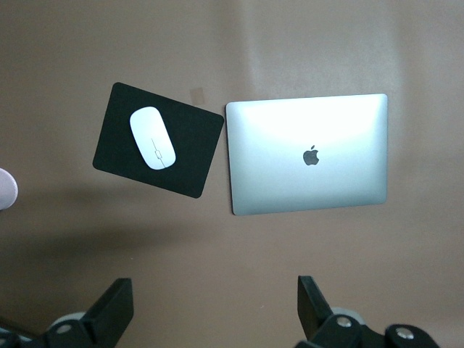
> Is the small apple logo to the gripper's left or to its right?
Right
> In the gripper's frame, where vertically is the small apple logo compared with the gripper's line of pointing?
Up: 2.7 in
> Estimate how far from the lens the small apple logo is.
Around 20.7 in
